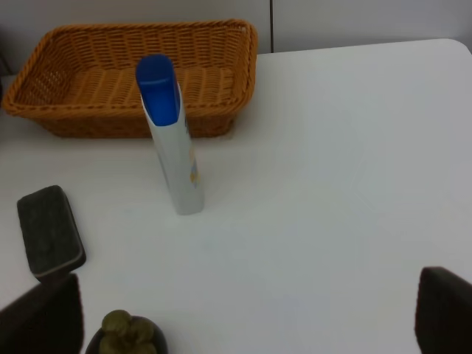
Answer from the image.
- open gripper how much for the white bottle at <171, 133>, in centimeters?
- approx. 3.2 centimeters
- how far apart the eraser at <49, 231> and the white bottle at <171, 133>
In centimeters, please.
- approx. 16.8 centimeters
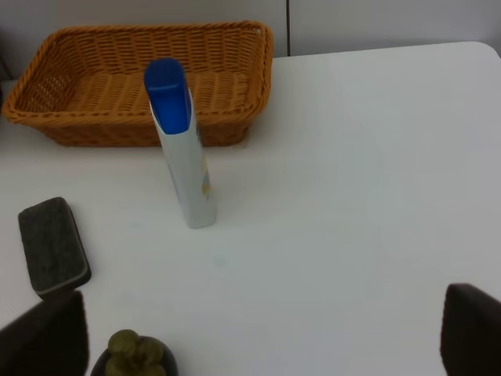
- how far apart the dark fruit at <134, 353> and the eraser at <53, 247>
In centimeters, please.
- approx. 16.7 centimeters
